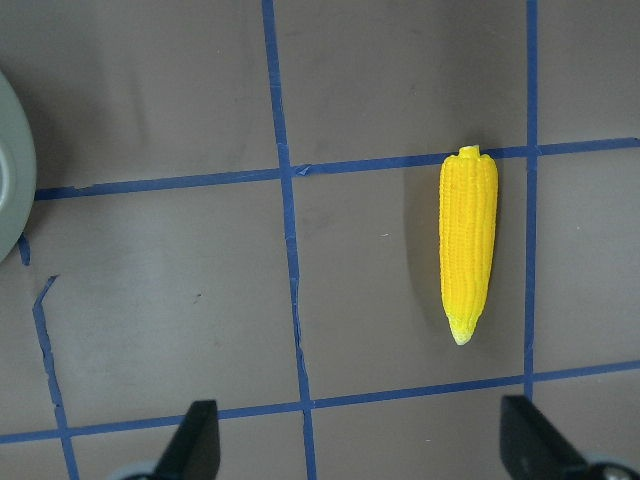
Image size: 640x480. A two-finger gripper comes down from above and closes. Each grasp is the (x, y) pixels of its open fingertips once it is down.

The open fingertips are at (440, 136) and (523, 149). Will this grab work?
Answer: No

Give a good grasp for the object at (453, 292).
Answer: [[417, 239], [502, 241]]

